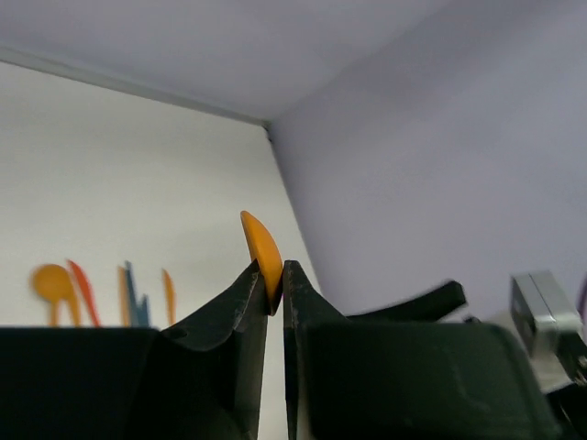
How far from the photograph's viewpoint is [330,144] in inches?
33.15

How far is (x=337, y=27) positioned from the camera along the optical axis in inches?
26.67

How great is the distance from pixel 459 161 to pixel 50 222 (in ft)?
2.260

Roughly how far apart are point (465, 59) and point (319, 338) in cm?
79.0

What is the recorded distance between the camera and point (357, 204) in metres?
0.820

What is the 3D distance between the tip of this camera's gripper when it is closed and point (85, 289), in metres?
0.382

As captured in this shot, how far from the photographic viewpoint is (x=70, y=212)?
454mm

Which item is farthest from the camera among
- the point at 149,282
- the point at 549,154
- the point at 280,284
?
the point at 549,154

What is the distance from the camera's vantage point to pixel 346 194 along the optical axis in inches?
32.75

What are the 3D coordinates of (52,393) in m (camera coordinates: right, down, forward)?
(-0.020, 0.014, 0.029)

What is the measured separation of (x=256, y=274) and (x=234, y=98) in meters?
0.736

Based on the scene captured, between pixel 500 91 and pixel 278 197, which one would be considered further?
pixel 278 197

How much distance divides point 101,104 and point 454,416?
0.635 metres

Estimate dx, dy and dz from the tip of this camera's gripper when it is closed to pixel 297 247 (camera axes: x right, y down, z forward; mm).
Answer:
(23, 33, 690)

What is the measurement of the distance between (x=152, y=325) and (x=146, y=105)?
0.377 metres

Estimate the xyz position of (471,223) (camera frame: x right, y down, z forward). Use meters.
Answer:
(0.355, -0.004, 0.697)

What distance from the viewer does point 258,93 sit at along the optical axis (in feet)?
2.652

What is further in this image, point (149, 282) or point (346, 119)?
point (346, 119)

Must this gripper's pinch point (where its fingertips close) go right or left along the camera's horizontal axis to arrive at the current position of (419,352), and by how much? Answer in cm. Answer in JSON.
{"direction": "right", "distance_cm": 1.7}

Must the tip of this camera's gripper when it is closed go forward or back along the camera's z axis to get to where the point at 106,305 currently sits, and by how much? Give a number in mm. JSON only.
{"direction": "forward", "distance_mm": 300}

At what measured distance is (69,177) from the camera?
0.469 metres

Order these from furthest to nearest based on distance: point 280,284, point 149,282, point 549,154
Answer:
point 549,154, point 149,282, point 280,284

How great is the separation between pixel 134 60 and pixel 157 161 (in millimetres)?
166

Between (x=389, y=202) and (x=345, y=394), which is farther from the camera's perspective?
(x=389, y=202)

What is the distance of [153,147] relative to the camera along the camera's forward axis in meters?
0.602

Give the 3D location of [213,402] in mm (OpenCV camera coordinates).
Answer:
(-13, 30, 61)

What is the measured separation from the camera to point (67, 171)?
1.540ft
